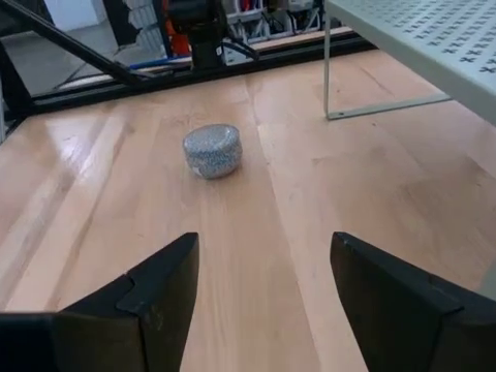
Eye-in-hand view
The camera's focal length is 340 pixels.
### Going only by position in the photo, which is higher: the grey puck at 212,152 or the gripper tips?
the grey puck at 212,152

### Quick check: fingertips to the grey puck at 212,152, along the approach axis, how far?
23.0 centimetres

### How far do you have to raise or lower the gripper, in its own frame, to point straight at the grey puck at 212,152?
down 2.7 centimetres

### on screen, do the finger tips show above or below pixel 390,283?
above

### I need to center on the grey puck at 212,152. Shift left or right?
left

